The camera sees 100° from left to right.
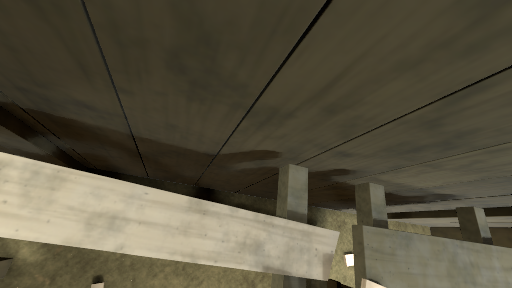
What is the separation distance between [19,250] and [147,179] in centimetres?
48.7

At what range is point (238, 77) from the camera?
30.0 centimetres

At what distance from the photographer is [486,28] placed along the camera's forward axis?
0.199 m

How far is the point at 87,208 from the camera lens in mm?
302

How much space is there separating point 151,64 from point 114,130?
0.320m

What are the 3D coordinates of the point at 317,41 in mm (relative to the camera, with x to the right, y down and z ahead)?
(65, -109, 231)

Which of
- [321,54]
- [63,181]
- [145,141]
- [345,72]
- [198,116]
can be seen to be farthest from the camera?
[145,141]

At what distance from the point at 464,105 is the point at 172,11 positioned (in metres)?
0.389

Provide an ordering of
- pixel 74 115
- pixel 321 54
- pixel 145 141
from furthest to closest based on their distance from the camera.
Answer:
pixel 145 141
pixel 74 115
pixel 321 54

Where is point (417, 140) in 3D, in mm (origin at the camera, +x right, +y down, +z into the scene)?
(303, -7, 410)

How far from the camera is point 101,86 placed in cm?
35.8

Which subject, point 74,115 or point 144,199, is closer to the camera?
point 144,199

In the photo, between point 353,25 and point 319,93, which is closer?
point 353,25

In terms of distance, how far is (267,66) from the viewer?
27.5cm

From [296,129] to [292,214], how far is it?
0.574ft

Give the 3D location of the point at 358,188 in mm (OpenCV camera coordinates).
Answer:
(273, 118, 581)

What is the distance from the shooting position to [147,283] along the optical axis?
92.0cm

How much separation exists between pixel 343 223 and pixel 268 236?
1168 millimetres

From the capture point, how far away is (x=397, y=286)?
1.464 ft

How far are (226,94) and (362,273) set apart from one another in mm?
436

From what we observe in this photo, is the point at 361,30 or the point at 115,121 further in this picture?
the point at 115,121

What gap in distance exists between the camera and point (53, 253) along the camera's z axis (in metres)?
0.846

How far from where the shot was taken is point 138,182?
1030 mm
